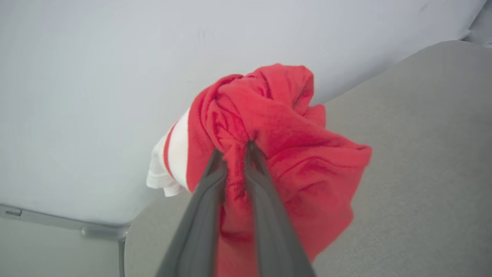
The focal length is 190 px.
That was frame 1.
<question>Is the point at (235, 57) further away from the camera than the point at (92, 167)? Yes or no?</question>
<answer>No.</answer>
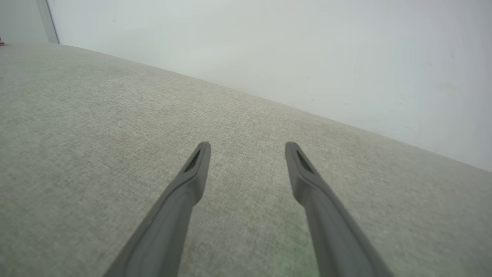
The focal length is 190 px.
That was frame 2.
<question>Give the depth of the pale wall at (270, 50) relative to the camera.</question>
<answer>About 43.3 cm.</answer>
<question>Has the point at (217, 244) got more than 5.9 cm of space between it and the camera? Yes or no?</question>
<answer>Yes.</answer>
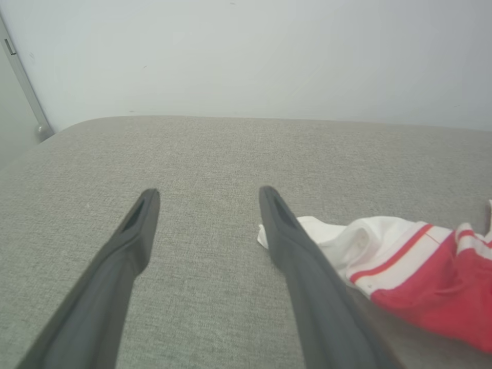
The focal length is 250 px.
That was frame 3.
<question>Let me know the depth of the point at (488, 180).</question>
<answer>Roughly 27.1 cm from the viewpoint.</answer>
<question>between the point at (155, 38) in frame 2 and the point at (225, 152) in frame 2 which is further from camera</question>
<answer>That's the point at (155, 38) in frame 2.</answer>
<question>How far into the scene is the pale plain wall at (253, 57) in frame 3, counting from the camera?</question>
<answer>I'd estimate 53.5 cm.</answer>
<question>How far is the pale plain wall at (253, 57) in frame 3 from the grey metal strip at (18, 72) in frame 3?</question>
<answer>Somewhere around 60.6 cm.</answer>
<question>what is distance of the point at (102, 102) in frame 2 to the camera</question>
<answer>I'd say 18.6 cm.</answer>
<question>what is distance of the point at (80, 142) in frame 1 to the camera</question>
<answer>46.4 cm.</answer>
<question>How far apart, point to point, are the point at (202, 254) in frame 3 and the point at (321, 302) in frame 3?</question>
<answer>About 14.3 cm, straight-line.</answer>
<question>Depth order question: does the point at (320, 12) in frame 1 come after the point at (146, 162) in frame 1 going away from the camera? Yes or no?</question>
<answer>No.</answer>
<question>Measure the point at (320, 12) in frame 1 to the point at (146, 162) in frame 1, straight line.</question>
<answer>Estimated: 63.6 cm.</answer>
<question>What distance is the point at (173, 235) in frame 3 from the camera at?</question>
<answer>Maybe 20.8 cm.</answer>
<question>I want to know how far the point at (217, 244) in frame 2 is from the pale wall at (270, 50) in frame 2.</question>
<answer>I get 43.0 cm.</answer>
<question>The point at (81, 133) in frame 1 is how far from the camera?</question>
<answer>Maybe 44.7 cm.</answer>
